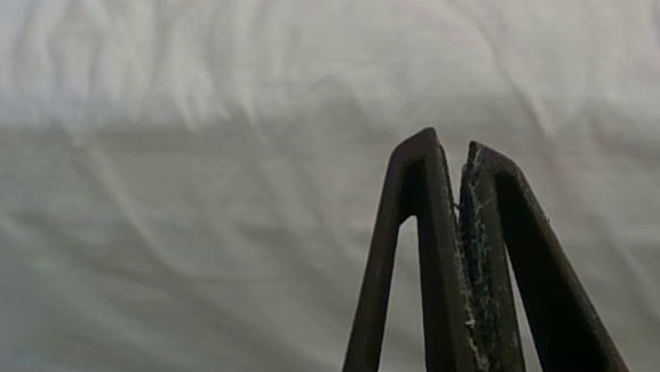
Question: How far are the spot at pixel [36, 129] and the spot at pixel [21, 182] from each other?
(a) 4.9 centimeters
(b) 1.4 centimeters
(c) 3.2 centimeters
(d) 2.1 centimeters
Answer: (c) 3.2 centimeters

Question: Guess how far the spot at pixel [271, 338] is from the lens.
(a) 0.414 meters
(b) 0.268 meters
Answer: (a) 0.414 meters

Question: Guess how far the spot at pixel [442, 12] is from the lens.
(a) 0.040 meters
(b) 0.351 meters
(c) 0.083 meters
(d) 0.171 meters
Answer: (b) 0.351 meters

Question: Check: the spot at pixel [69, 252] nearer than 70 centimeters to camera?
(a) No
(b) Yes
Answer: (b) Yes

